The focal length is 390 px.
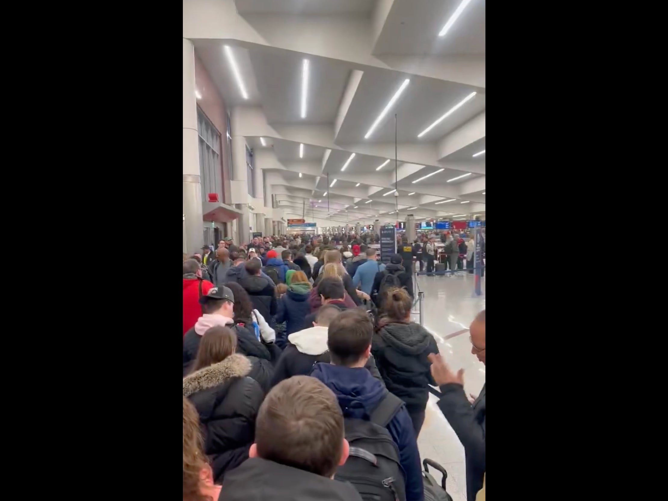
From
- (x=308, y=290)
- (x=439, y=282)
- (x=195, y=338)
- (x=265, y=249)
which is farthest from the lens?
(x=439, y=282)

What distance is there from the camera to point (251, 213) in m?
19.0

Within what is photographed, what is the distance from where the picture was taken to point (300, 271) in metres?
3.97

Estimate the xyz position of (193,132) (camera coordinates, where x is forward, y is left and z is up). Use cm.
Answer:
(662, 239, 201)

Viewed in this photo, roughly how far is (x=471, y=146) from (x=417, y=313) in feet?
28.8

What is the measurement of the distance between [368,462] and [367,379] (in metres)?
0.30

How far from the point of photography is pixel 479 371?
4211mm

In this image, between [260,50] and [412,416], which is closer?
[412,416]

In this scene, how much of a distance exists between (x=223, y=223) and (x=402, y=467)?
1338 cm

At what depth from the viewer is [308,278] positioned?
609 cm

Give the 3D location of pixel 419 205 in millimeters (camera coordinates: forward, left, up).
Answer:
(38875, -8498, 4519)

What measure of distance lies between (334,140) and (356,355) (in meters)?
14.7

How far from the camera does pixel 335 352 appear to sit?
1643 mm

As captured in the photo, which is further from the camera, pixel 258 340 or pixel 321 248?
pixel 321 248

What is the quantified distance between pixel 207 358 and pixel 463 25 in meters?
7.02

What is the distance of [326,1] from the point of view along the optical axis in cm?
677

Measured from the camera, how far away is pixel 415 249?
45.4ft

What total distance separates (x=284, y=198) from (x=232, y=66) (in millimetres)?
33198

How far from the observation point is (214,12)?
716 centimetres

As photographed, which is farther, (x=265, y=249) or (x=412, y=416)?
(x=265, y=249)

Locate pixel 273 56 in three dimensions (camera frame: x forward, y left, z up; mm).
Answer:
(9000, 1404, 4480)

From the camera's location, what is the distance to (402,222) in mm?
20688

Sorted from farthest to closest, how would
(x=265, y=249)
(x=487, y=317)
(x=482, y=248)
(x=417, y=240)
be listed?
1. (x=417, y=240)
2. (x=265, y=249)
3. (x=482, y=248)
4. (x=487, y=317)
